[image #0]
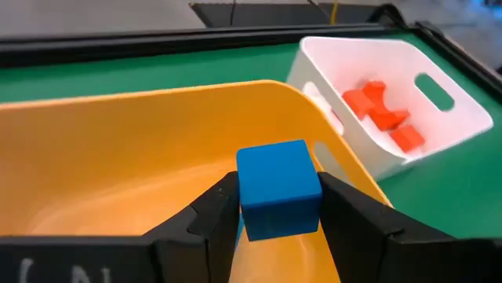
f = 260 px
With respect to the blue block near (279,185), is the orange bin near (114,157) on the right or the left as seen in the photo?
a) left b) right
a
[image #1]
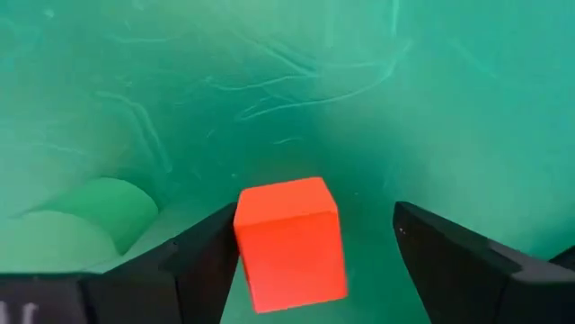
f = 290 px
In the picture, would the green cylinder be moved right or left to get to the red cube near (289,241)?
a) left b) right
b
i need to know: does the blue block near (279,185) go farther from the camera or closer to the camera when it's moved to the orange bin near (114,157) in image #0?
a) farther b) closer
a
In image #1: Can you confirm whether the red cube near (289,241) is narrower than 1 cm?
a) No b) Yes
a
